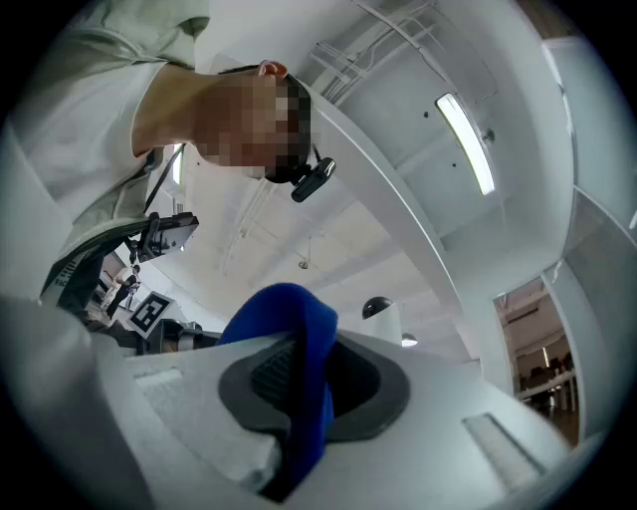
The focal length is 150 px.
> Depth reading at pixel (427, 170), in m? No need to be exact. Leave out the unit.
1.9
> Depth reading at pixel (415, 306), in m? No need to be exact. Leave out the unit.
3.6
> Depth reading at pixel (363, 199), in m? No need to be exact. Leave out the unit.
0.9
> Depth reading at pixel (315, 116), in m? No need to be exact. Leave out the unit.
0.6
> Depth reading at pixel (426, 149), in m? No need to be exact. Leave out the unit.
1.7
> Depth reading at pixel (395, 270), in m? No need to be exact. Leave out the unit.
3.1
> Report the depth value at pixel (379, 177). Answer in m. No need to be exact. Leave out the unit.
0.8
